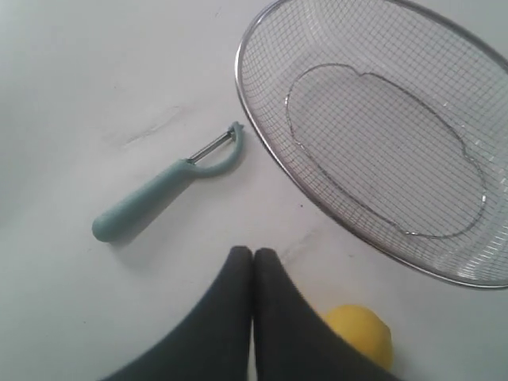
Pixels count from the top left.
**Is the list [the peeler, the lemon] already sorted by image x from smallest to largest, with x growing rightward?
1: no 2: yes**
2

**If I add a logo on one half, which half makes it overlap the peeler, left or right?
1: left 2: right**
1

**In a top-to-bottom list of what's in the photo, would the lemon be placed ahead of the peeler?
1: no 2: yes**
1

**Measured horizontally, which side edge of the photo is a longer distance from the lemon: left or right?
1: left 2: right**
1

